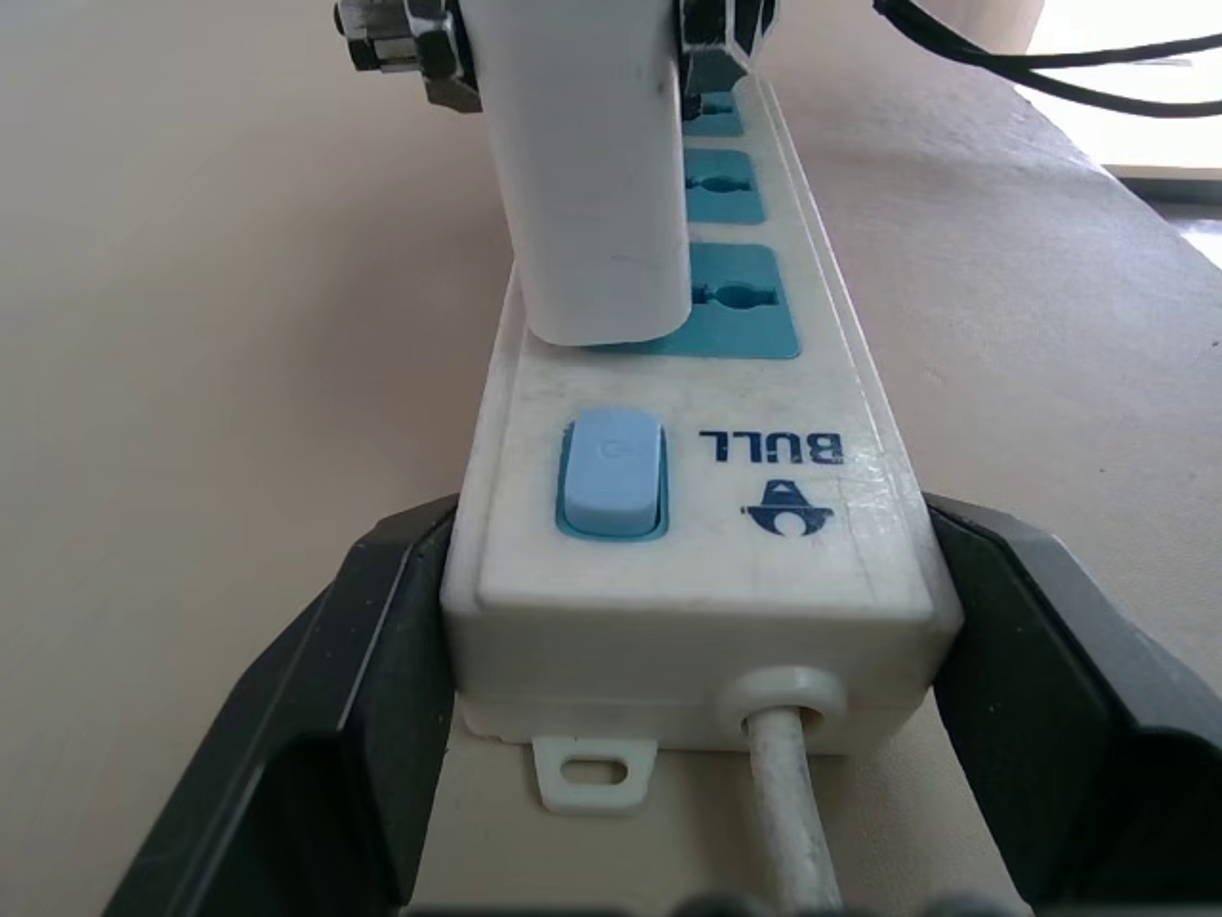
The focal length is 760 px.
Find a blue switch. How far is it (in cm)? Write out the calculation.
Location: (613, 469)
Edges: (562, 473), (663, 473)
Size in pixels = 663 - 562 = 101 px
Actual size ≈ 1.2 cm
Depth = focal length × actual size / size in pixels = 760 × 1.2 / 101 = 9.0 cm
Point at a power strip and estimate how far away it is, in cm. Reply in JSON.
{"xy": [791, 583], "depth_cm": 8.2}
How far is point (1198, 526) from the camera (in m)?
0.134
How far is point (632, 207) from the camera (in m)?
0.092
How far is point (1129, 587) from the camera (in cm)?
12.3
